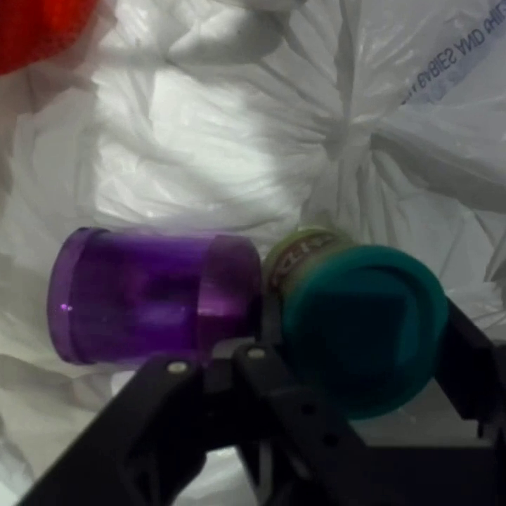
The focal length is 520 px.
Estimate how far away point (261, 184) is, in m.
0.182
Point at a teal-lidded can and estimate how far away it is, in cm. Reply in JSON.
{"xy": [371, 301], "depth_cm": 14.3}
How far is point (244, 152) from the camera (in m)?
0.178
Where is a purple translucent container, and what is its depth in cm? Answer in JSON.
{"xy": [154, 299], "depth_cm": 14.3}
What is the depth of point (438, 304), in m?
0.142
